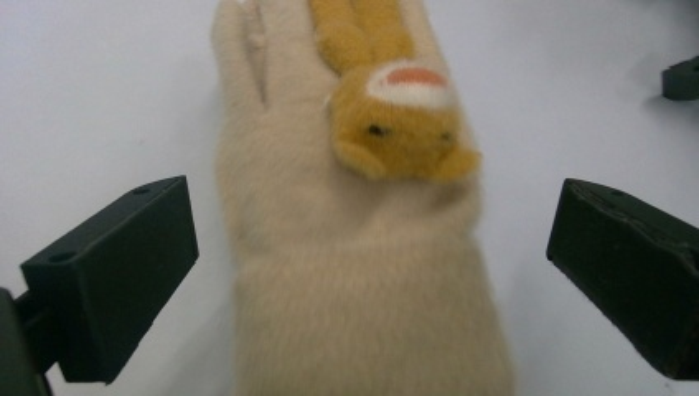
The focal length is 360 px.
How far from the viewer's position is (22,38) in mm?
173

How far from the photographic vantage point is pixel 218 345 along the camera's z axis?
126 mm

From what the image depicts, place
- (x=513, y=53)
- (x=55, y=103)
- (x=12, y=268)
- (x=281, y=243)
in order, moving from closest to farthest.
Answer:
(x=281, y=243)
(x=12, y=268)
(x=55, y=103)
(x=513, y=53)

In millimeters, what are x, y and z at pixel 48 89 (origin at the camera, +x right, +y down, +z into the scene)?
(-138, -50, 163)

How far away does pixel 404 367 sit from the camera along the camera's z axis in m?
0.076

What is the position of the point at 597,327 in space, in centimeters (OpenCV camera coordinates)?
(9.6, 5.0, 13.7)

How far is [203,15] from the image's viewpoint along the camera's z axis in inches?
7.41

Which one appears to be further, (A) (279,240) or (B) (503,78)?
(B) (503,78)

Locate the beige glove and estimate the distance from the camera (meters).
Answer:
(355, 248), 0.087 meters

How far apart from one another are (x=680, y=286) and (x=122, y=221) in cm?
8.9

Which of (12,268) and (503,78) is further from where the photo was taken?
(503,78)

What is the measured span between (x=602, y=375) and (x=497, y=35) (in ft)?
0.553

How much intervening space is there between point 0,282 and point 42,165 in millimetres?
48

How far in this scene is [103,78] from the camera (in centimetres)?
16.8

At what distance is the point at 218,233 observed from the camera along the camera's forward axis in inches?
5.58

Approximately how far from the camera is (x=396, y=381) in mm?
75

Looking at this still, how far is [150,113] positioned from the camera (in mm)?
162

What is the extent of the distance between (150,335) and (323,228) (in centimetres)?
8.2
